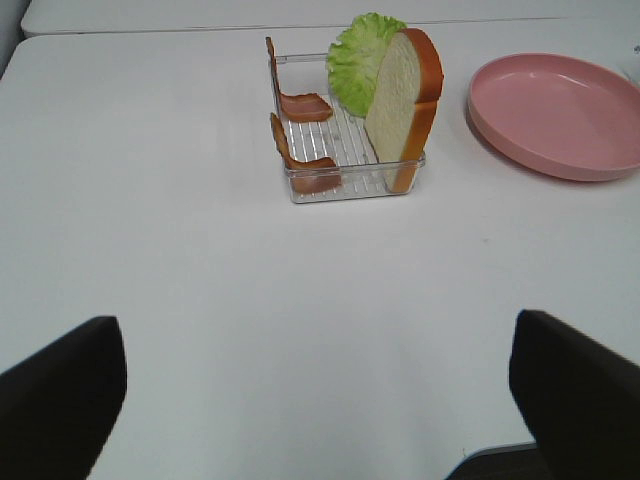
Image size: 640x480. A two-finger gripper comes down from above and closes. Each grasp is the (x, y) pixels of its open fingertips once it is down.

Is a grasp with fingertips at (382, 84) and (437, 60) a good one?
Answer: Yes

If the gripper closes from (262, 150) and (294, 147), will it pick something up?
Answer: Yes

